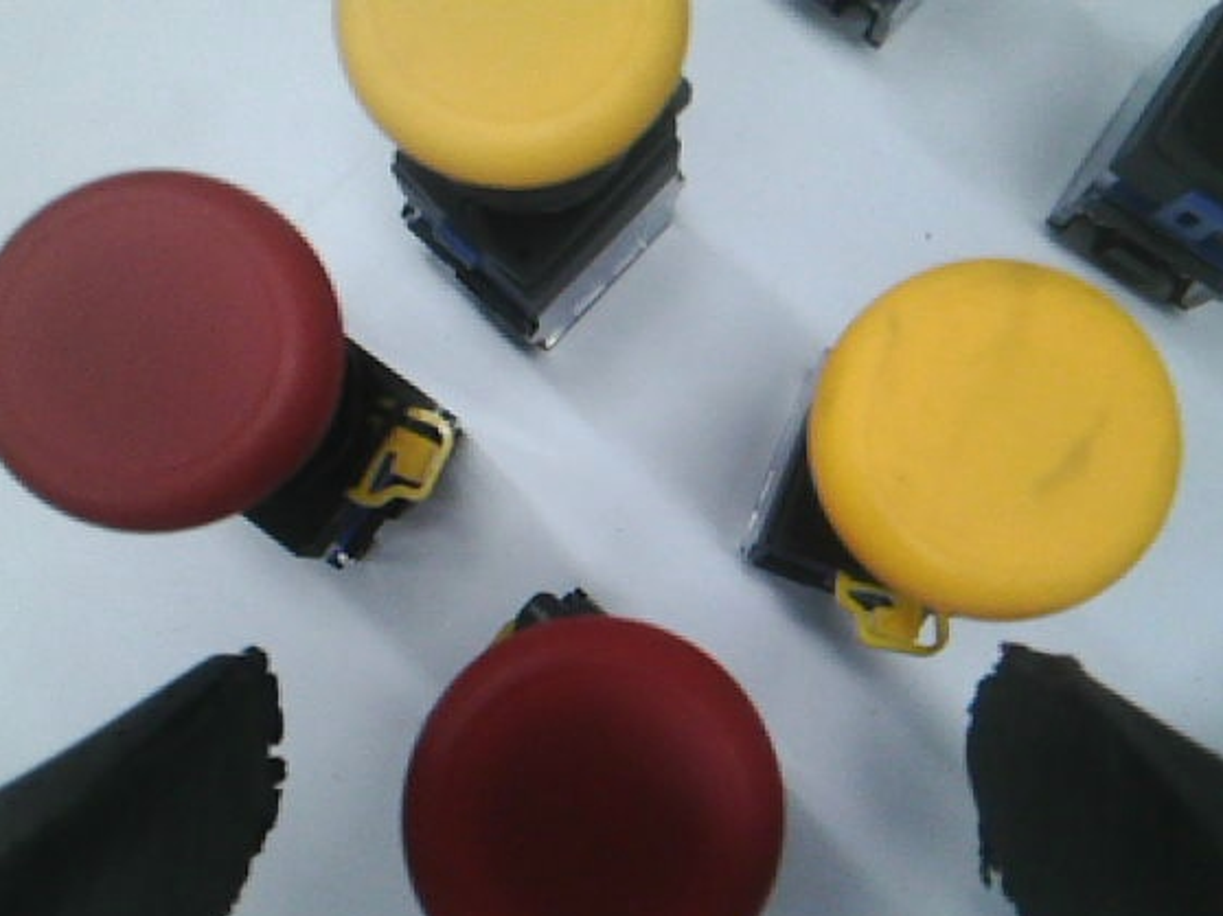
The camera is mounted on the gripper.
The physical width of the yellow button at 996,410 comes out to 38 millimeters.
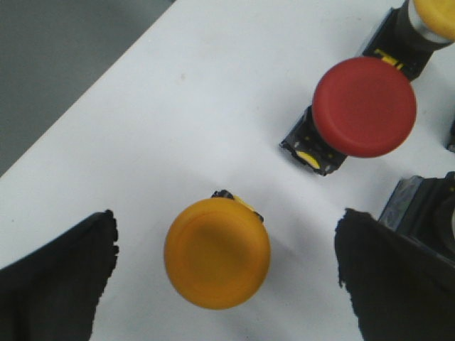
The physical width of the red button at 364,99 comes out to 38 millimeters.
